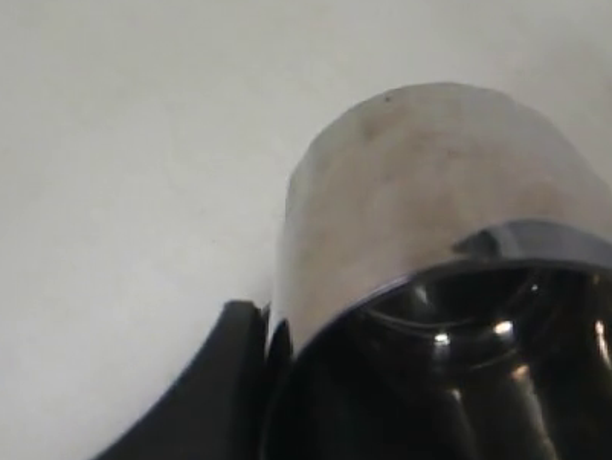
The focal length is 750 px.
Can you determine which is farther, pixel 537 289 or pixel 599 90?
pixel 599 90

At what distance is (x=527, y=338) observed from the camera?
0.160 m

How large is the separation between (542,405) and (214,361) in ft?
0.257

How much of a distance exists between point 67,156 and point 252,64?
8.4 cm

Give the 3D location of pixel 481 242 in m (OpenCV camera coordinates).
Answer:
(0.024, 0.002, 0.104)

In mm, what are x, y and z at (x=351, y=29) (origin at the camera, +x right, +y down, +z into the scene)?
(19, -83, 309)

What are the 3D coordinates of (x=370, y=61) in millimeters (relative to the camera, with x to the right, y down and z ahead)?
(27, -69, 309)

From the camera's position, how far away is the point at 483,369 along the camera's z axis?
161 millimetres

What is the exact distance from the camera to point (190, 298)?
0.296 meters

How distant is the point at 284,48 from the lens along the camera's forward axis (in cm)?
30.7

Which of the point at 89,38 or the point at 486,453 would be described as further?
the point at 89,38

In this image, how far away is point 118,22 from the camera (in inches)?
12.01

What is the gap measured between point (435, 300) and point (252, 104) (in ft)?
0.527

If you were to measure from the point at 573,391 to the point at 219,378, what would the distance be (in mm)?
82

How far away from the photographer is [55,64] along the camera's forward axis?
0.302m

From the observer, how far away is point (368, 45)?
1.014ft

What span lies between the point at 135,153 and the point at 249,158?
0.047 metres

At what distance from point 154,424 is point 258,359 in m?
0.021

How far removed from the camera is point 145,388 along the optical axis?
29.2 cm

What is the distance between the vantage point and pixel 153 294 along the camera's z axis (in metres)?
0.296

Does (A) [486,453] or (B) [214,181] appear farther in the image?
(B) [214,181]
